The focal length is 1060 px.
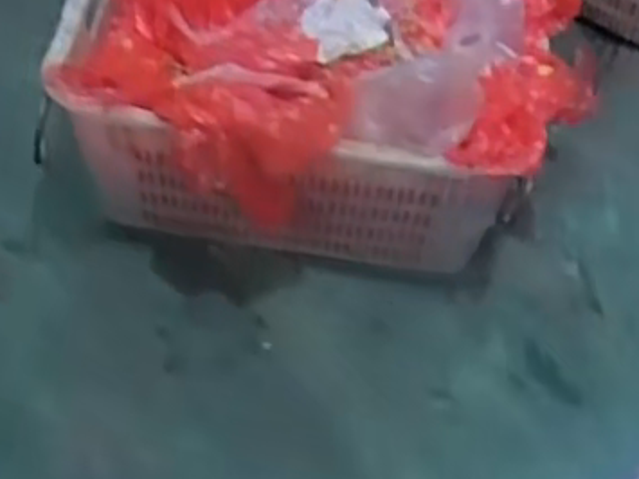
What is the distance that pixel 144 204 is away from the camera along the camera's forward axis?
1.391 metres

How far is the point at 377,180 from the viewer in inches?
49.57

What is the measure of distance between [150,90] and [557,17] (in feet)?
1.757

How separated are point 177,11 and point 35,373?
478 mm

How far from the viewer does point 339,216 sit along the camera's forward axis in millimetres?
1365

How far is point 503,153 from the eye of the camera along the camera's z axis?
120.0cm

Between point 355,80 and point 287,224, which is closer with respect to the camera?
point 355,80

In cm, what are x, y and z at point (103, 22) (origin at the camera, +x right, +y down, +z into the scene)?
(-28.1, -28.3, 138.0)

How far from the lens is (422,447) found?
1.298 m

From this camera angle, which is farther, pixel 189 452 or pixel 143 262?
pixel 143 262

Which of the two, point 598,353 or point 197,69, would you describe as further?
point 598,353

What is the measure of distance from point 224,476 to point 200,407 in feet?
0.325

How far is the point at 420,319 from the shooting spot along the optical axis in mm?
1417

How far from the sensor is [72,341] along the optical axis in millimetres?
1343

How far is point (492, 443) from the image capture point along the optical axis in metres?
1.300

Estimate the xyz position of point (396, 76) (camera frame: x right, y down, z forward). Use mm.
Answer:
(89, -187, 1211)

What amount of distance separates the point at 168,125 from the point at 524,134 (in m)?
0.407

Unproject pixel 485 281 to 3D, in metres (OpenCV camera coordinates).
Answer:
(0.233, 0.059, 1.486)

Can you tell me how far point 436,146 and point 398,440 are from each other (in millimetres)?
368

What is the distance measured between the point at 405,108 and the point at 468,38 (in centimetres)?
15.4

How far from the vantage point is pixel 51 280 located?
1382 mm
